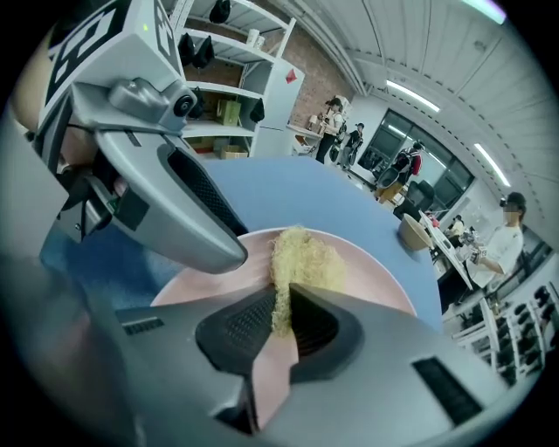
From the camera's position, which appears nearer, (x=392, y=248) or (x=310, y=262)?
(x=310, y=262)

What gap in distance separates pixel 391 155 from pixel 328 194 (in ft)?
15.008

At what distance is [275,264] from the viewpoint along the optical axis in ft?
0.356

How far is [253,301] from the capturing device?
0.241ft

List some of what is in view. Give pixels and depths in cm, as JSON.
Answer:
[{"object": "sponge", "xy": [304, 257], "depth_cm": 11.8}]

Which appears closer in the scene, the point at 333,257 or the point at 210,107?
the point at 333,257

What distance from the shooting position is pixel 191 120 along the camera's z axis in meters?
1.141

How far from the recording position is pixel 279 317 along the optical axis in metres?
0.094

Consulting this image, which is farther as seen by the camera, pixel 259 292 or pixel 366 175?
pixel 366 175

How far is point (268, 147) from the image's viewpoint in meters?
1.724

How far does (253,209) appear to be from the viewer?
19.2 cm

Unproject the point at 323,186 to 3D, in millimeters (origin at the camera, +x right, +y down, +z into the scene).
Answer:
(105, -85, 335)

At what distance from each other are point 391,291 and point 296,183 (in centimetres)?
26.2

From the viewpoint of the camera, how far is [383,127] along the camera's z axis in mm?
2859

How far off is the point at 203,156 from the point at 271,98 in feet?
3.542

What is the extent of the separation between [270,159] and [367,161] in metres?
4.555

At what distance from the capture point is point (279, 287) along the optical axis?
9.9 centimetres

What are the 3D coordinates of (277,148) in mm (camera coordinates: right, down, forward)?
(-102, -1066, 1872)
